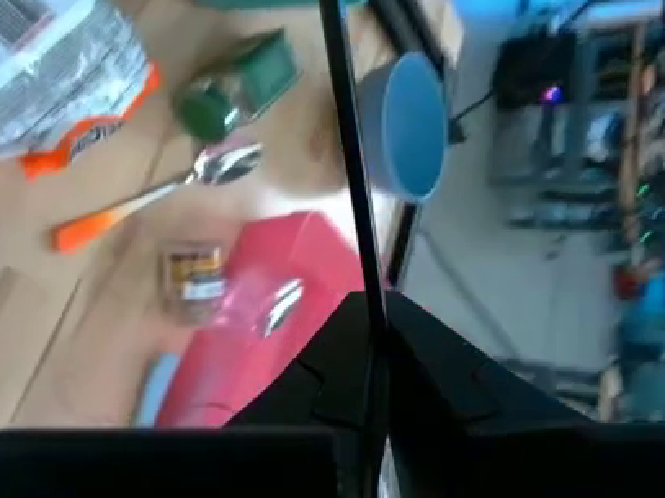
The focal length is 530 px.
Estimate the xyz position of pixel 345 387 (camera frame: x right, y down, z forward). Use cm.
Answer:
(0.2, 1.8, 6.8)

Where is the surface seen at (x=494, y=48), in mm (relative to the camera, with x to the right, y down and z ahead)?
(1110, -1380, 3603)

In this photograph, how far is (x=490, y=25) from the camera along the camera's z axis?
3.537m

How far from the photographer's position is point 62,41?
0.269 meters

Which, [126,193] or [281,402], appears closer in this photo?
[281,402]

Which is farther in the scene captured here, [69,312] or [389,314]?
[69,312]

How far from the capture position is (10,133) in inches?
10.15

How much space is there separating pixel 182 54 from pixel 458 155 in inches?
115.57

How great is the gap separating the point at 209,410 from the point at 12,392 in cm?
13.3

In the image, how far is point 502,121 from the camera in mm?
3680

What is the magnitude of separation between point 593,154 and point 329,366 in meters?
3.829

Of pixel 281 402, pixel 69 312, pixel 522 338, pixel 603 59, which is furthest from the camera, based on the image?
pixel 522 338

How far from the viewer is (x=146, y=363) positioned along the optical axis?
0.373 m

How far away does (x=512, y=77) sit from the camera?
3.555 metres

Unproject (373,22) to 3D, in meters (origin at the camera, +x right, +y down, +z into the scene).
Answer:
(0.047, -0.259, 0.599)

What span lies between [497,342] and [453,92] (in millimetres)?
3429

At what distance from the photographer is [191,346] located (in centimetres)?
40.0

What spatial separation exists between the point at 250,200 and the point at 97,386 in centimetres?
18.7

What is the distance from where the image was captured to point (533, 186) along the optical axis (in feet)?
12.086

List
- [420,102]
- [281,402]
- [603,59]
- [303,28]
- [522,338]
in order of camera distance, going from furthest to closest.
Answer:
[522,338] > [603,59] > [420,102] > [303,28] > [281,402]

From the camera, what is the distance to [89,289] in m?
0.333

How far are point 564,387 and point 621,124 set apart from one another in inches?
66.84

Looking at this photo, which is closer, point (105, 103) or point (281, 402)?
point (281, 402)
